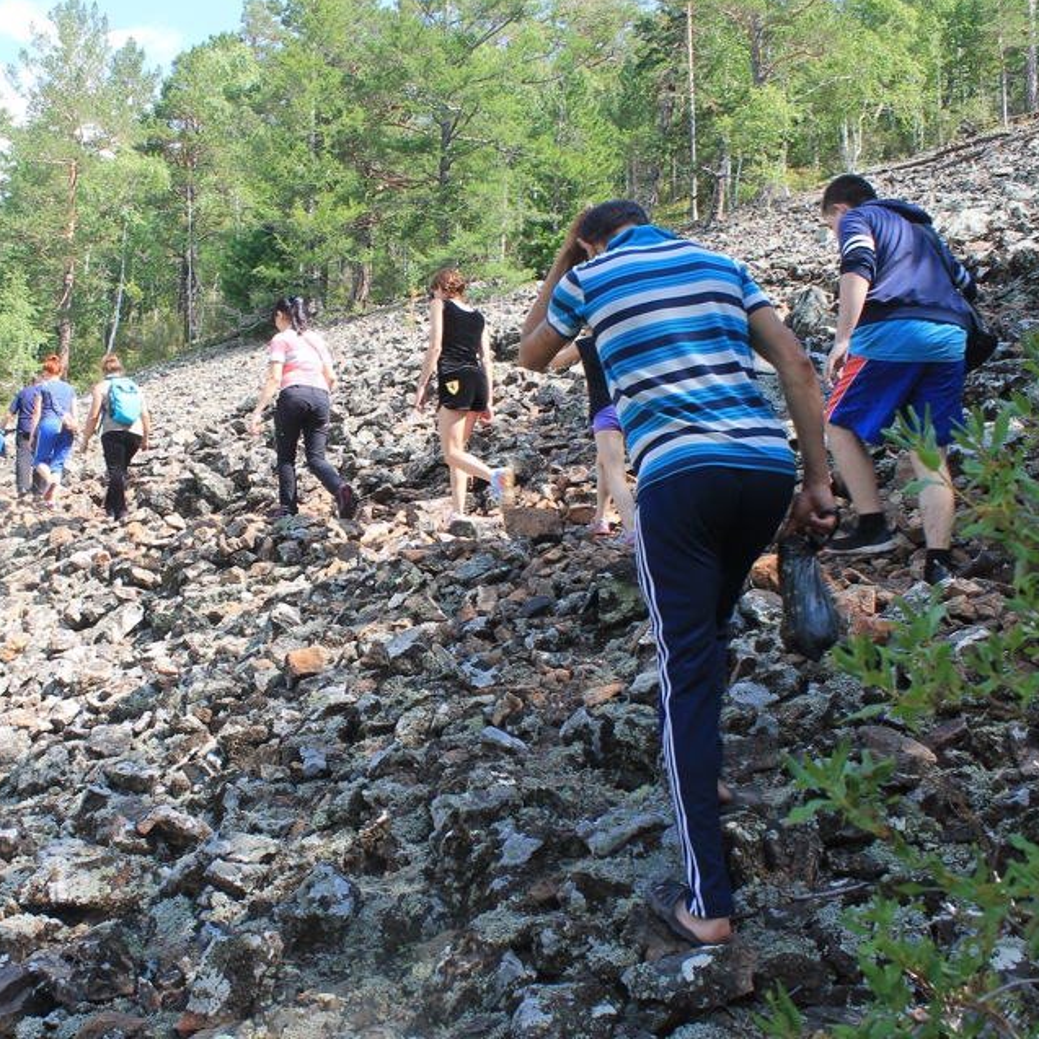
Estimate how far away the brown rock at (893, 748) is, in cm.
324.2
